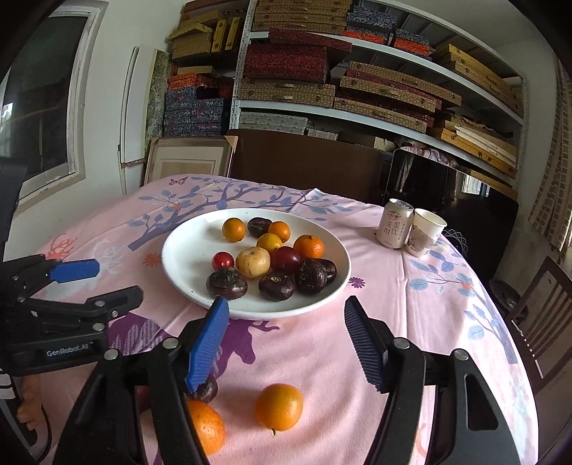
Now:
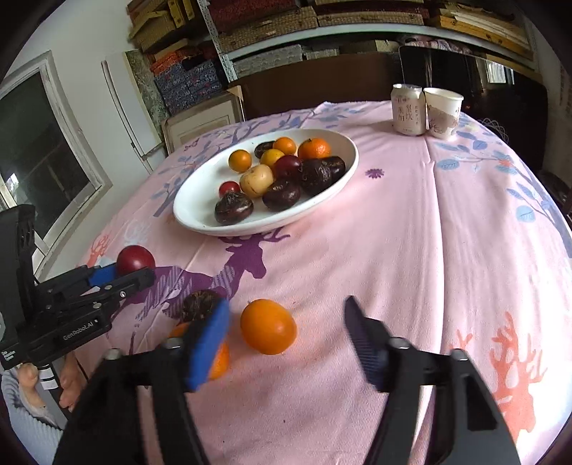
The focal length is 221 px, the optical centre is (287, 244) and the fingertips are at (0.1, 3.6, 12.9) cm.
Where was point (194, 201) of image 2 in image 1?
[181, 256]
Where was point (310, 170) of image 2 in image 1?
[310, 272]
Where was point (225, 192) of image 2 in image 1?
[222, 265]
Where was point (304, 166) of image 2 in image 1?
[305, 266]
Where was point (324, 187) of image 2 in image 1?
[317, 290]
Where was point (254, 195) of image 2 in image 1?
[248, 276]
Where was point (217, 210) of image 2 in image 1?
[213, 282]
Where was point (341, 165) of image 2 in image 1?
[334, 271]
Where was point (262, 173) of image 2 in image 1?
[263, 258]
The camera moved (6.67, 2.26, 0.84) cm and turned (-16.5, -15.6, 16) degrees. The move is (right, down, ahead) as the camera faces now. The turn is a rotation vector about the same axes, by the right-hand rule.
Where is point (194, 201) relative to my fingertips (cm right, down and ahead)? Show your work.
Same point in image 1: (181, 256)
Lens distortion: small
With the camera's turn undone = (181, 256) rotated by (16.5, 15.6, -16) degrees = (245, 213)
Parallax in x = 245 - 194 = 51 px
Pixels from centre = 245 - 287 = -42 px
Depth = (focal length · move right - pixels from centre · move ahead) / parallax = (221 · 6.67 - (-42) · 0.84) / 51 = (1474.07 - (-35.28)) / 51 = 1509.35 / 51 = 29.6 cm
Right of the camera ≈ -13.5 cm
Down from the camera ≈ -6.2 cm
Offset = (right, down, depth) - fingertips = (-13.5, -6.2, 29.6) - (0.1, 3.6, 12.9) = (-13.6, -9.8, 16.7) cm
Between the fingers? no
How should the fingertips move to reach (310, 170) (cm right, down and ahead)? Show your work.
Same point in image 1: (310, 272)
Lens distortion: small
With the camera's turn undone = (310, 272) rotated by (16.5, 15.6, -16) degrees = (373, 191)
Parallax in x = 373 - 310 = 63 px
Pixels from centre = 373 - 287 = 86 px
Depth = (focal length · move right - pixels from centre · move ahead) / parallax = (221 · 6.67 - 86 · 0.84) / 63 = (1474.07 - 72.24) / 63 = 1401.83 / 63 = 22.3 cm
Right of the camera ≈ 2.4 cm
Down from the camera ≈ -7.8 cm
Offset = (right, down, depth) - fingertips = (2.4, -7.8, 22.3) - (0.1, 3.6, 12.9) = (2.3, -11.4, 9.4) cm
Between the fingers? no
